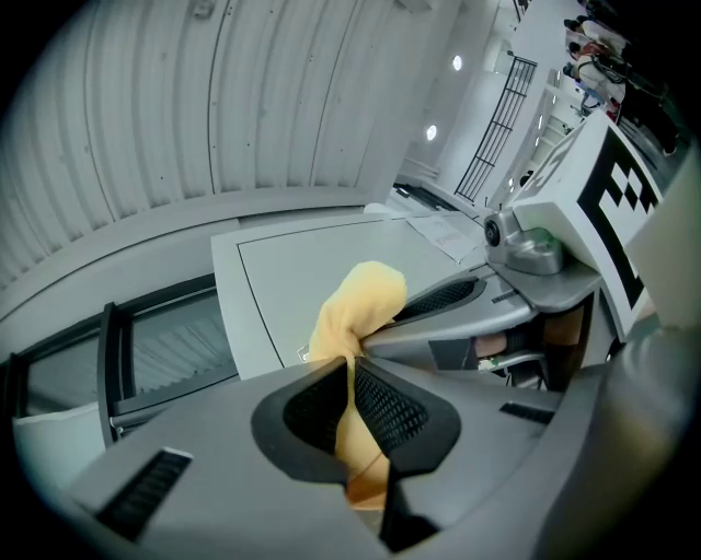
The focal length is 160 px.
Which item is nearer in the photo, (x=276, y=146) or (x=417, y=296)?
(x=417, y=296)

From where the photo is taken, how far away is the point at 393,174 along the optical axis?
4.563ft

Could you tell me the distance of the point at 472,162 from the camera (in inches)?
174.01

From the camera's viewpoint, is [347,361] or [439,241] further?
[439,241]

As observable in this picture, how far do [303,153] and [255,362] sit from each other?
1.411 metres

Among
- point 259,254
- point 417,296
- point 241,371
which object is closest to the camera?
point 241,371

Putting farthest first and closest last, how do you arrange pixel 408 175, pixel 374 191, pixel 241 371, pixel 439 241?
pixel 408 175 > pixel 374 191 > pixel 439 241 > pixel 241 371

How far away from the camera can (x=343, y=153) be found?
4.043ft

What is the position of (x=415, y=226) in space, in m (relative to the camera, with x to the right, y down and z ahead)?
(0.149, -0.113, 0.350)

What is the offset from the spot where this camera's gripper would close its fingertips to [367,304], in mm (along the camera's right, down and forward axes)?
(4, -34, 3)

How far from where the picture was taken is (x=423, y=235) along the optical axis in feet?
1.094

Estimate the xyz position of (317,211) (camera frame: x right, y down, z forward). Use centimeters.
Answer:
(-26.3, -53.1, 127.9)

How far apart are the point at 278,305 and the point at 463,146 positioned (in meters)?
7.563

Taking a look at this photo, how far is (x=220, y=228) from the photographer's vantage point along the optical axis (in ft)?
2.732

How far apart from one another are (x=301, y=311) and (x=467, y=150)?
294.84 inches

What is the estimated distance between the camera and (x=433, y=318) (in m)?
0.090

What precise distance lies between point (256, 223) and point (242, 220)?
10.8 cm

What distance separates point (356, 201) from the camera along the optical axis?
1.490 m

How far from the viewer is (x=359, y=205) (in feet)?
5.054

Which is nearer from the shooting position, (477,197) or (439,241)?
(439,241)

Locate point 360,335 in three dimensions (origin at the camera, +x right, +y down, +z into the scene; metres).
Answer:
(0.008, 0.042, 0.114)

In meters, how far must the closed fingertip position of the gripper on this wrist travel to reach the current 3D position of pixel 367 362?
0.012

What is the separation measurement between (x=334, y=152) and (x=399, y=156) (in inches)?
22.63

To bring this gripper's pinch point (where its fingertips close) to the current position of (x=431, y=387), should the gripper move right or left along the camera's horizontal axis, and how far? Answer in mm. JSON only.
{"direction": "right", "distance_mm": 27}

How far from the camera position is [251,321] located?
12.8cm

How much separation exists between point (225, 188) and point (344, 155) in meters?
0.990

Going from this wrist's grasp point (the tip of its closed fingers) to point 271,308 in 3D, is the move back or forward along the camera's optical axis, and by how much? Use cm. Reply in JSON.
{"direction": "forward", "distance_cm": 3.1}
